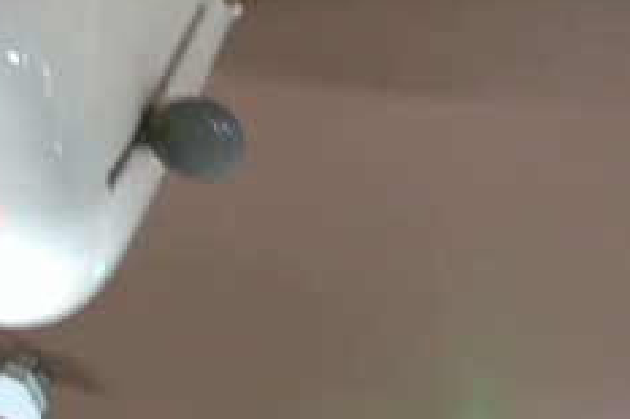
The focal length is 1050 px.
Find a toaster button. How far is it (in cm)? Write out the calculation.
Location: (201, 136)
Opposite edges: (150, 115), (242, 160)
Apparent size = sqrt((242 - 150)**2 + (160 - 115)**2) = 102 px
Actual size ~ 2.5 cm
Depth = focal length * actual size / apparent size = 1050 * 2.5 / 102 = 25.7 cm
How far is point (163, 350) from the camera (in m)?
0.570
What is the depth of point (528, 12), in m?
0.353
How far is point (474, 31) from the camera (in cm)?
36.5
